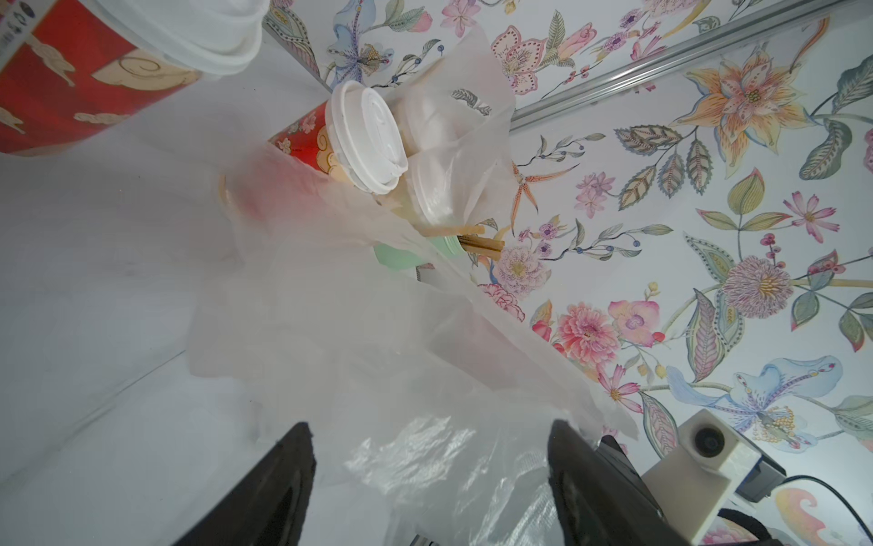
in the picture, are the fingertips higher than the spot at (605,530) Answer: yes
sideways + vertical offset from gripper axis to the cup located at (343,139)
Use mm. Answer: left 65, up 64
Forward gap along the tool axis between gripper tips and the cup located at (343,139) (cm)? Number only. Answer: 17.8
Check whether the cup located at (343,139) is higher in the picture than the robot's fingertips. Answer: yes
